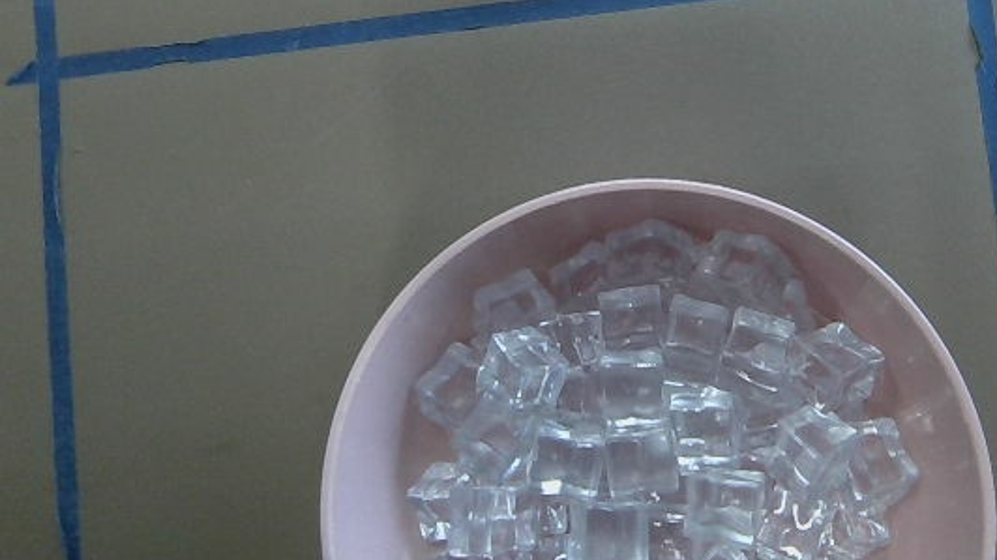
At its longest, the ice at (x=446, y=396) measures roughly 3.0 cm.
The distance from the camera to the ice at (x=446, y=396) is 31.4 cm.
To grasp the ice at (x=446, y=396), the gripper must open about 2.1 cm.
